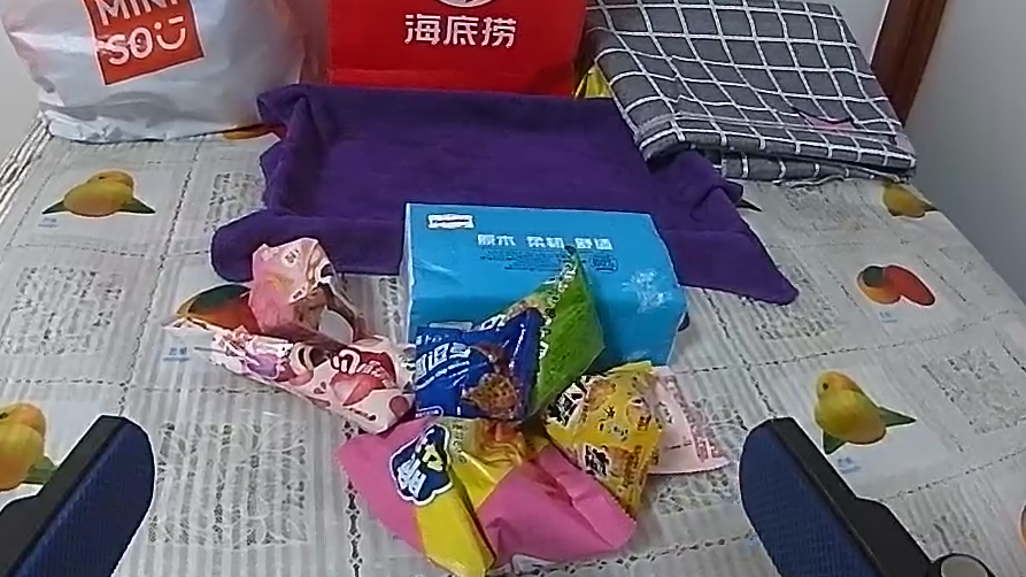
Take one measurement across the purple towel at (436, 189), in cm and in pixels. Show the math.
True span ≈ 35.0 cm
Edge pixels: (263, 182), (736, 203)
Span in the image = √((736 - 263)² + (203 - 182)²) = 473 px
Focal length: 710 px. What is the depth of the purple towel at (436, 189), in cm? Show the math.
Depth = focal length × true span / span in the image = 710 × 35.0 / 473 = 52.5 cm
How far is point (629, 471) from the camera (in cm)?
30.1
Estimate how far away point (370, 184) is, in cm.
54.3
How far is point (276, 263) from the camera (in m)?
0.400
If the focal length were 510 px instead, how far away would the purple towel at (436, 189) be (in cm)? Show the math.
Depth = focal length × true span / span in the image = 510 × 35.0 / 473 = 37.7 cm
